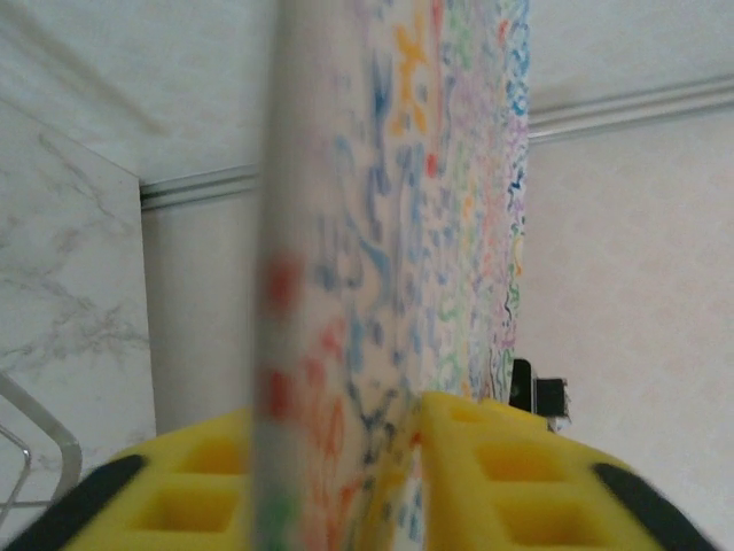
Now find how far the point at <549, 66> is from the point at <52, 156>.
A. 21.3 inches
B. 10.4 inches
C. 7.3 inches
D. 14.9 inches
A. 21.3 inches
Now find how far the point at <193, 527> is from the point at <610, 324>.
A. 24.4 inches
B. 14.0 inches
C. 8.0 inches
A. 24.4 inches
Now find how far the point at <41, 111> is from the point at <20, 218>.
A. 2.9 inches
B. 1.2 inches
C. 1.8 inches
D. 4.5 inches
D. 4.5 inches
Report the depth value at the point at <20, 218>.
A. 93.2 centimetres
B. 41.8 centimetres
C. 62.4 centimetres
B. 41.8 centimetres
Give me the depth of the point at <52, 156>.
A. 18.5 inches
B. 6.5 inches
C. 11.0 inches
A. 18.5 inches
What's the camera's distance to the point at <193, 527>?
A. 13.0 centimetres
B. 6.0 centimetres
B. 6.0 centimetres
